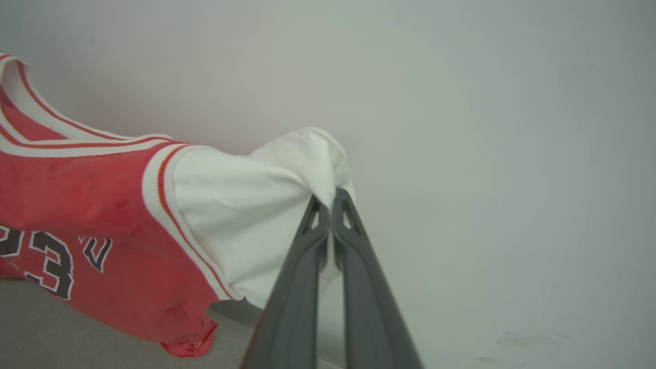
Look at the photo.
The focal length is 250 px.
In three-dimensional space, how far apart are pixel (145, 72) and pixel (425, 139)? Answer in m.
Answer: Measured point to point, pixel (145, 72) and pixel (425, 139) are 0.289 meters apart.
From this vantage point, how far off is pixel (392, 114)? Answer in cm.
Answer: The camera sees pixel (392, 114) at a depth of 23.2 centimeters.
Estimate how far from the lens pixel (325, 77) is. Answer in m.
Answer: From where the picture was taken, pixel (325, 77) is about 0.226 meters away.
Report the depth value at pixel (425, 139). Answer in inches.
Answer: From where the picture was taken, pixel (425, 139) is about 9.3 inches away.
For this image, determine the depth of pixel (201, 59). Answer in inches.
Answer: In this image, the depth of pixel (201, 59) is roughly 9.3 inches.
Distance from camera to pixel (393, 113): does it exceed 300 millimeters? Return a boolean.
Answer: false
